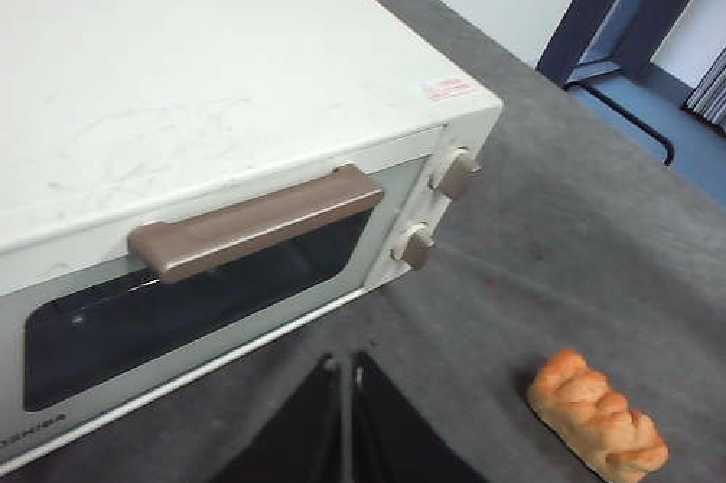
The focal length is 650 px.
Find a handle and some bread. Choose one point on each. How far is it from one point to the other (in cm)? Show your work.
Handle: pixel (181, 250), depth ~ 27.6 cm
Bread: pixel (617, 441), depth ~ 47.3 cm
Gap in the image plane ~ 30.3 cm
Depth gap = 47.3 - 27.6 = 19.7 cm
Straight-line distance = sqrt(gap in the image plane**2 + depth gap**2) = sqrt(30.3**2 + 19.7**2) = 36.1 cm
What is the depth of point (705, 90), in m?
3.217
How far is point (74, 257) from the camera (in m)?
0.266
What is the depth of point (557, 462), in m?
0.502
